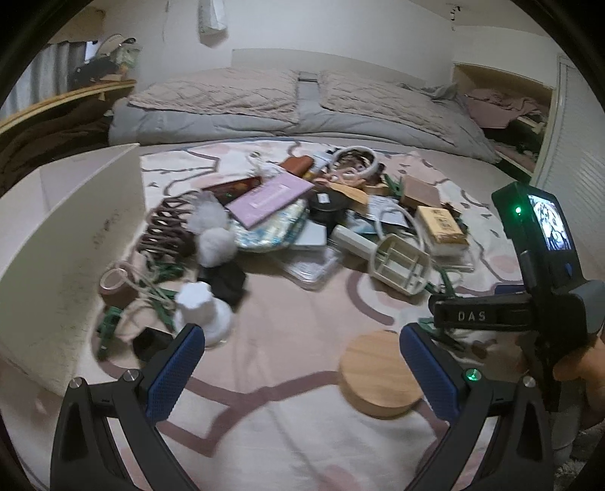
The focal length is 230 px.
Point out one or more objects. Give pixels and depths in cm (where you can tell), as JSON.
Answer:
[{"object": "round wooden lid", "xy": [382, 374], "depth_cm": 13.2}, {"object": "shelf", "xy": [68, 98]}, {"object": "pink booklet", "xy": [270, 198], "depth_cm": 26.9}, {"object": "white box", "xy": [72, 242]}, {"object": "tape roll", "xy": [114, 281], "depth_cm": 16.7}]

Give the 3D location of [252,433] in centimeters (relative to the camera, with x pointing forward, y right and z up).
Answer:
(11.5, -3.0, -11.0)

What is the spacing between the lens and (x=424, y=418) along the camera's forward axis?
0.118 metres

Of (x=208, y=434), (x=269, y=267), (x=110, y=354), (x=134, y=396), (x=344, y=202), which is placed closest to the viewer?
(x=134, y=396)

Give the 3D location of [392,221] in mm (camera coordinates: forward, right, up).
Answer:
(262, 111, 47)

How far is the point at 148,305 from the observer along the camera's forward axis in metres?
0.184

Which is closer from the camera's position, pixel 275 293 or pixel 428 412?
pixel 428 412

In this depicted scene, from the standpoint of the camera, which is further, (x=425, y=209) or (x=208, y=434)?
(x=425, y=209)

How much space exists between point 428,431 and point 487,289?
0.206 metres

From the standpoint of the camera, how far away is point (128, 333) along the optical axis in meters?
0.156

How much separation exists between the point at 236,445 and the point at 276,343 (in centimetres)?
8.4

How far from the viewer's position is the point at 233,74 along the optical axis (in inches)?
30.55

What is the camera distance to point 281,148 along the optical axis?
518 mm

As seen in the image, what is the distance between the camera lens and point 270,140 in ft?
1.725

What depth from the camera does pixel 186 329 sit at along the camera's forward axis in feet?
0.326

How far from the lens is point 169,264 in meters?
0.216

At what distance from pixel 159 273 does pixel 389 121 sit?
3.305 feet

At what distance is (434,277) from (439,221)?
76mm
